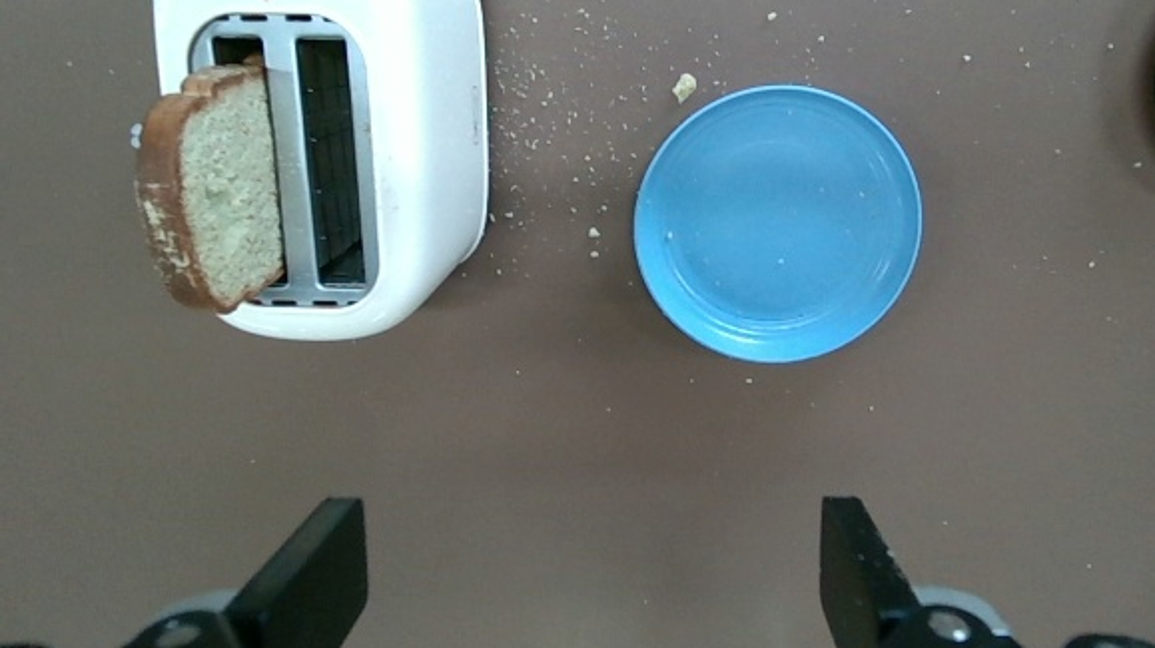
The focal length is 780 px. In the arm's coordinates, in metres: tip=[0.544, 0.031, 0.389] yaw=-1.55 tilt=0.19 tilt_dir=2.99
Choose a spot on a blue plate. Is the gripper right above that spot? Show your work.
Blue plate: pixel (778, 218)
Where the gripper would land: (647, 157)
Error right in the picture ≈ 0.093 m
Error up in the picture ≈ -0.044 m
Picture right, in the arm's axes = (cos(yaw), sin(yaw)) = (cos(-1.55), sin(-1.55)) = (0.021, -1.000)
Picture up, in the arm's axes = (-sin(yaw), cos(yaw)) = (1.000, 0.021)
Move = error right · picture right + error up · picture up = 0.093 · (0.021, -1.000) + (-0.044) · (1.000, 0.021) = (-0.042, -0.094) m
New position = tip + move = (0.544, 0.031) + (-0.042, -0.094) = (0.502, -0.063) m
Distance to move = √((-0.042)² + (-0.094)²) = 0.103 m
Lined up (within 0.02 m)? 0.103 ≥ 0.02, so no
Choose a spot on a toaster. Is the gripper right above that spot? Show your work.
Toaster: pixel (356, 4)
Where the gripper would land: (647, 157)
Error right in the picture ≈ -0.132 m
Error up in the picture ≈ 0.108 m
Picture right, in the arm's axes = (cos(yaw), sin(yaw)) = (cos(-1.55), sin(-1.55)) = (0.021, -1.000)
Picture up, in the arm's axes = (-sin(yaw), cos(yaw)) = (1.000, 0.021)
Move = error right · picture right + error up · picture up = -0.132 · (0.021, -1.000) + 0.108 · (1.000, 0.021) = (0.105, 0.134) m
New position = tip + move = (0.544, 0.031) + (0.105, 0.134) = (0.649, 0.165) m
Distance to move = √(0.105² + 0.134²) = 0.170 m
Lined up (within 0.02 m)? 0.170 ≥ 0.02, so no
